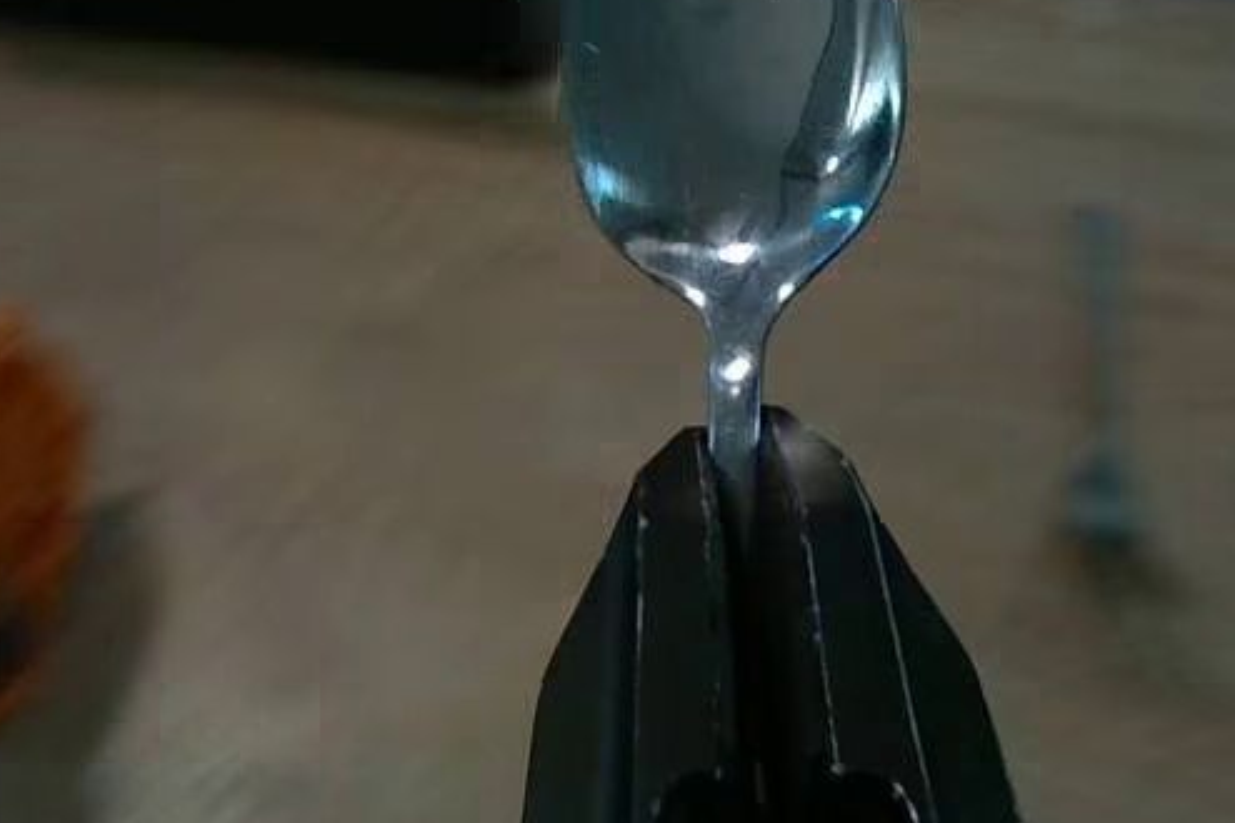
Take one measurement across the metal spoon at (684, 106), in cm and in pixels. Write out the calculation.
Actual size ≈ 4.1 cm
Endpoints: (563, 106), (906, 106)
Size in the image = 906 - 563 = 343 px
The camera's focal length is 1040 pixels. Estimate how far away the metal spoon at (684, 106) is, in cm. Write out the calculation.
Depth = focal length · actual size / size in the image = 1040 · 4.1 / 343 = 12.4 cm
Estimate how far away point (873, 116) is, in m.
0.116
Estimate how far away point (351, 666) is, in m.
0.232
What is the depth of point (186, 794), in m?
0.211
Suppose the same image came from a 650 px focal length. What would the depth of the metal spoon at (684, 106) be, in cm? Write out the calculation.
Depth = focal length · actual size / size in the image = 650 · 4.1 / 343 = 7.8 cm
